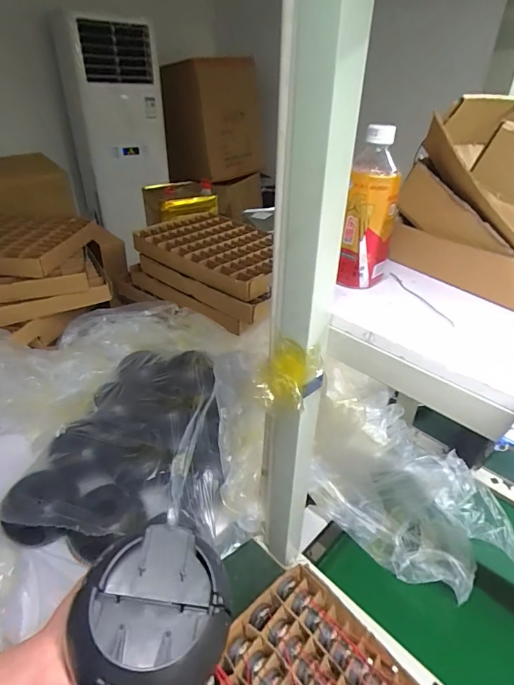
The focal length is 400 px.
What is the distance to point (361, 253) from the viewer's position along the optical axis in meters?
0.479

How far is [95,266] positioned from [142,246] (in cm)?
18.6

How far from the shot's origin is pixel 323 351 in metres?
0.477

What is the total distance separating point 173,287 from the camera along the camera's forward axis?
117.8 cm

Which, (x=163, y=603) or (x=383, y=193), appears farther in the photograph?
(x=383, y=193)

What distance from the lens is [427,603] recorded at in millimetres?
738

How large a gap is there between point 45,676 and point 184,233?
1.084 meters

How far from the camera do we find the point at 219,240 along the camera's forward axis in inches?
46.58

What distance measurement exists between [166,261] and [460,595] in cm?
99.5

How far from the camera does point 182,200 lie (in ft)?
5.081

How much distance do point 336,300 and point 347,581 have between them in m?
0.616

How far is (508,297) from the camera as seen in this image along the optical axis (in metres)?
0.477

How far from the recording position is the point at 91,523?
0.666 metres

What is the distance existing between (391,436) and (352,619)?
38.6 centimetres

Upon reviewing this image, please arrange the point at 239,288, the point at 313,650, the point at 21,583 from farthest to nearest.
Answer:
the point at 239,288
the point at 21,583
the point at 313,650

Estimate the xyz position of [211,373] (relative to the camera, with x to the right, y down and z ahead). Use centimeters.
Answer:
(-11.0, 7.5, 94.8)

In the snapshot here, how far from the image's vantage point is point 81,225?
4.068ft

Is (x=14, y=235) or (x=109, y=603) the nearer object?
(x=109, y=603)

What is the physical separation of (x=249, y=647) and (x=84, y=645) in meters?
0.371

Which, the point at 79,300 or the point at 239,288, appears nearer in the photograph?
the point at 239,288

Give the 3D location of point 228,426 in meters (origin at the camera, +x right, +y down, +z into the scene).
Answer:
(-0.054, 0.157, 0.741)

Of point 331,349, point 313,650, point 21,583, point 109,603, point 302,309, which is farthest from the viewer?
point 21,583

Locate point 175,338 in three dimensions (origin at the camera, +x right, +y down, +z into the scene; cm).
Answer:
(-22.6, -1.0, 109.0)
